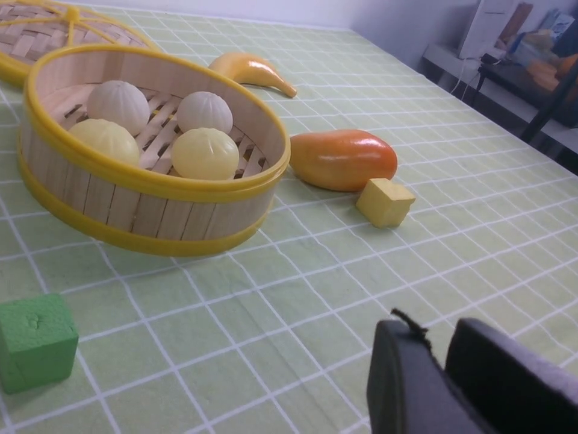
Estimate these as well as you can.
If someone wrote a plus sign in front of their answer for the length of the basket at x=157, y=213 minus the length of the yellow cube at x=384, y=202, did they err?
Options: no | yes
Answer:
no
Suppose a half-photo thumbnail must include the yellow cube at x=384, y=202. Which half, left or right, should it show?
Options: left | right
Answer:
right
